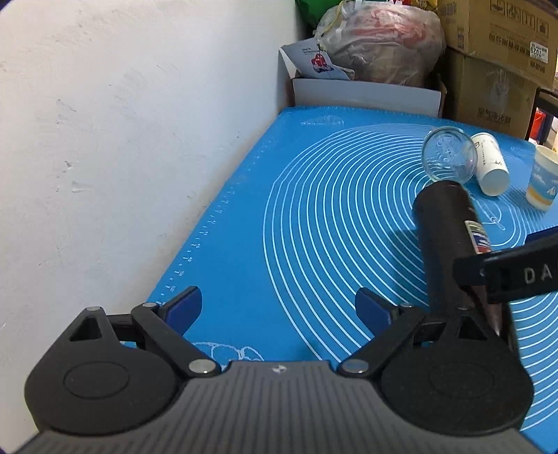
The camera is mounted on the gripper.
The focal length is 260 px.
What distance is there between the surface at [205, 307] and the surface at [238, 308]?
Options: 3.1 cm | 8.0 cm | 5.0 cm
-> 3.1 cm
Between the surface at [256, 82] and the surface at [419, 127], how far is it?
Options: 17.1 cm | 33.4 cm
-> 33.4 cm
is the surface at [175, 45] more distant from the lens than the surface at [370, 109]
Options: No | Yes
-> No
